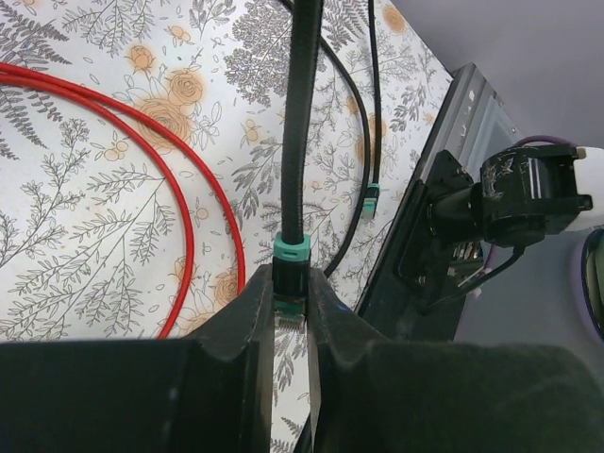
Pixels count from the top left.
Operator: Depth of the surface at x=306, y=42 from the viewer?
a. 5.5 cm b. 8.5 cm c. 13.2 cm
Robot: b
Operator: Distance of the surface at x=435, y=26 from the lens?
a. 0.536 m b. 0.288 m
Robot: a
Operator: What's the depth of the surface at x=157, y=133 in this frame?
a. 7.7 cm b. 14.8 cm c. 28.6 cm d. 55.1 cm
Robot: c
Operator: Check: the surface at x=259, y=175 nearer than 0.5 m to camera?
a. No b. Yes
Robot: b
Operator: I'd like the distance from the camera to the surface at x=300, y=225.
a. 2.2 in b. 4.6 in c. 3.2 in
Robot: b
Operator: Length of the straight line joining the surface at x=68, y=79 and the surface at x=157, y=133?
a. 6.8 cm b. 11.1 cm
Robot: a
